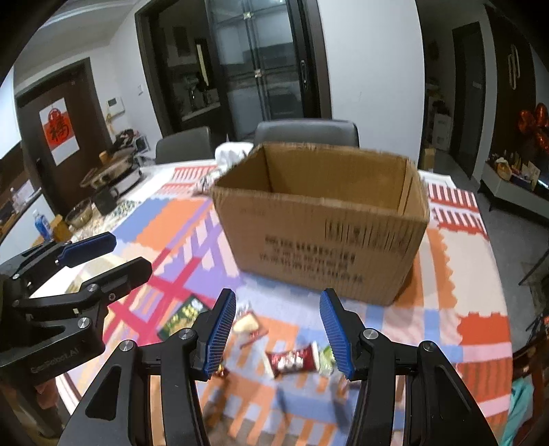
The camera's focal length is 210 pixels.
Query: the depth at the point at 233,287? A rough figure will do. Reply in plain English.
Result: Around 310 millimetres.
Query: the depth at the point at 315,273? A rough figure will do. Reply in plain English.
Result: Around 251 millimetres.
Query: the depth at the point at 422,109? A rough figure will do. Reply in plain English.
Result: Around 878 millimetres.
Query: the depth at the point at 158,114? A rough figure will do. Reply in plain English.
Result: Around 1523 millimetres.
Query: the depth at the point at 434,336? A rough figure will do. Reply in plain English.
Result: Around 195 millimetres.
